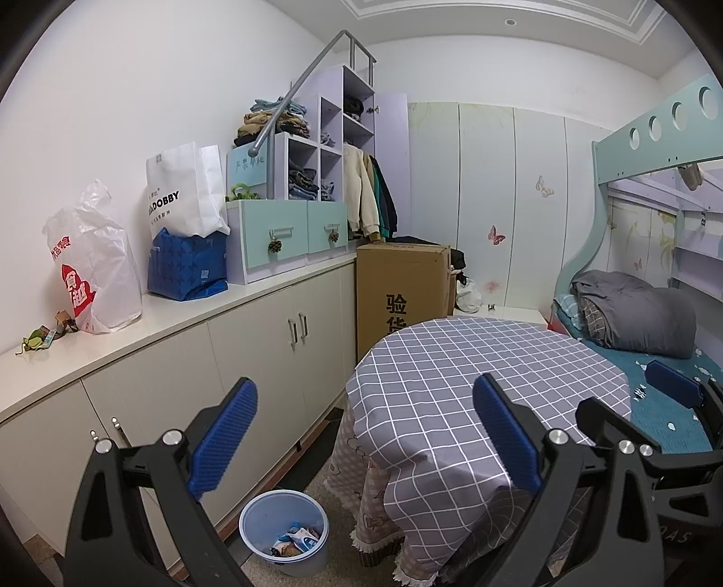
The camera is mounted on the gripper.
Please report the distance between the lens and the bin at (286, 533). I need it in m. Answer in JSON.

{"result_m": 0.646}

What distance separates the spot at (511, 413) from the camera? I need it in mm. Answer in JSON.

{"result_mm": 79}

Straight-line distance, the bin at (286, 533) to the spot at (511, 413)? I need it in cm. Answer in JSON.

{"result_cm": 96.7}

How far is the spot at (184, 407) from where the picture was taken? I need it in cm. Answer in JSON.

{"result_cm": 57.1}

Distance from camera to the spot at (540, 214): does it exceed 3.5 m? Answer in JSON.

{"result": false}

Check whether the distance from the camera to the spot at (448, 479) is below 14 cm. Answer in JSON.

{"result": false}

